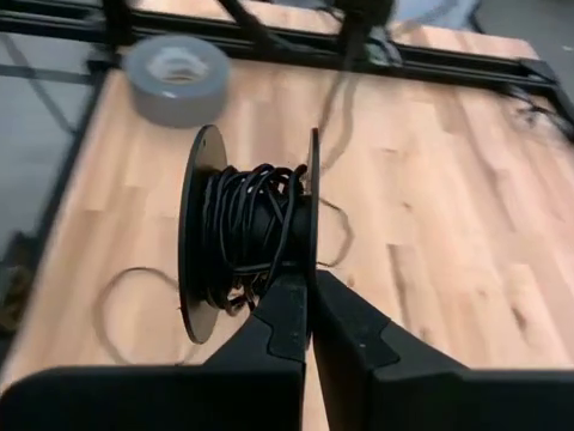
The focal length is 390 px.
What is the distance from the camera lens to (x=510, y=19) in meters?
2.65

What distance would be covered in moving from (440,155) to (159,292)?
42.2 centimetres

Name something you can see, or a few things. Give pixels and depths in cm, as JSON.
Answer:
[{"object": "spool", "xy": [245, 234], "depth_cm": 12.5}]

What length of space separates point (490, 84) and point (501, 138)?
125 millimetres

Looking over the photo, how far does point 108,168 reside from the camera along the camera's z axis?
44.6 centimetres

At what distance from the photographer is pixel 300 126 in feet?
1.79

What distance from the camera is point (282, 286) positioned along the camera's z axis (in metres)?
0.09

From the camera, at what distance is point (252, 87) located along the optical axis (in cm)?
57.5

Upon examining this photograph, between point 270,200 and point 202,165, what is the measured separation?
26 mm

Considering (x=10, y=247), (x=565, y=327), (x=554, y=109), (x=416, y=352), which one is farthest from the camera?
(x=554, y=109)

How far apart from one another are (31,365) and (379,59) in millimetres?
613

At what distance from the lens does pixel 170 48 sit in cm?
51.9

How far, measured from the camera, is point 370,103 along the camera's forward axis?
600 millimetres

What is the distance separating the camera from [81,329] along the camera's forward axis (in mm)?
339

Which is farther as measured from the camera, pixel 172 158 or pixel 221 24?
pixel 221 24

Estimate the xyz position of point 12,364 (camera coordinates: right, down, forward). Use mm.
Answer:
(-232, 126, 313)

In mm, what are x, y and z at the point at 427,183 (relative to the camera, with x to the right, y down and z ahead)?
(186, -42, 521)

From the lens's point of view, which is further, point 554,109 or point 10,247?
point 554,109
